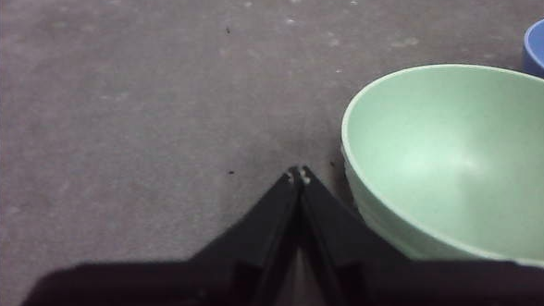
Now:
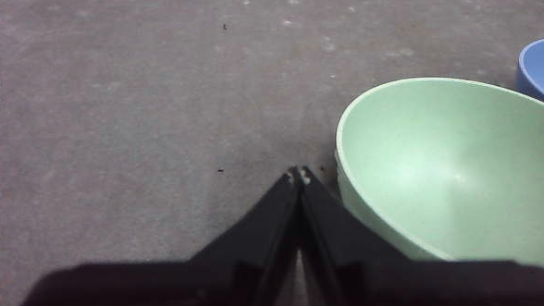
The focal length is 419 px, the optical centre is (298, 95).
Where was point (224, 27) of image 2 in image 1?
[227, 30]
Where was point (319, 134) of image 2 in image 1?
[327, 130]
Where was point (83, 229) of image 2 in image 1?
[100, 238]
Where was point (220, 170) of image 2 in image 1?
[231, 172]
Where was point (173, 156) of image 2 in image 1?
[184, 161]
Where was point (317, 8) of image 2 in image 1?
[319, 5]
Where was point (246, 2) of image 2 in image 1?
[248, 4]
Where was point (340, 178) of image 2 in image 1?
[347, 173]
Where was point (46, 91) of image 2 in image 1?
[57, 107]
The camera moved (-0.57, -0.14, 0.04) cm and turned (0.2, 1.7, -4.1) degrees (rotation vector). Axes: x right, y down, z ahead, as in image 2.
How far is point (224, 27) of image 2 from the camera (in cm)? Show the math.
Match in image 1: (227, 30)
Lens distortion: small
With the camera's turn undone = (227, 30) rotated by (-0.2, -1.7, 4.1) degrees = (219, 26)
Shift in x = 219 − 224 = -5 px, too small to triangulate
Depth by eye ≈ 51.3 cm
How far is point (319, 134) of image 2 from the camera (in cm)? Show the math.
Match in image 1: (327, 130)
Lens distortion: small
With the camera's turn undone = (327, 130) rotated by (-0.2, -1.7, 4.1) degrees = (312, 133)
Shift in x = 312 − 319 = -7 px, too small to triangulate
Depth by eye ≈ 34.5 cm
